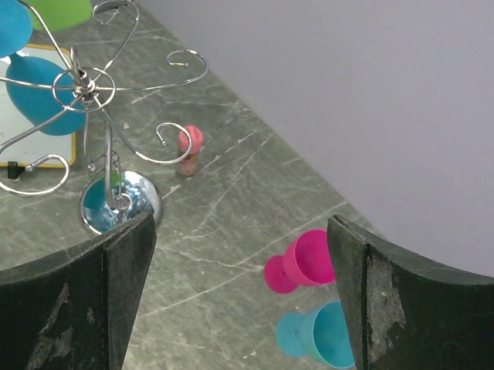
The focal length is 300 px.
Q1. How far should you strafe to line up with the rack at pixel 85,85?
A1. left: 15.8cm

Q2. Is the rack at pixel 85,85 beyond where the jaws end up after a 10cm advance along their pointing direction? Answer yes or no.
A2. yes

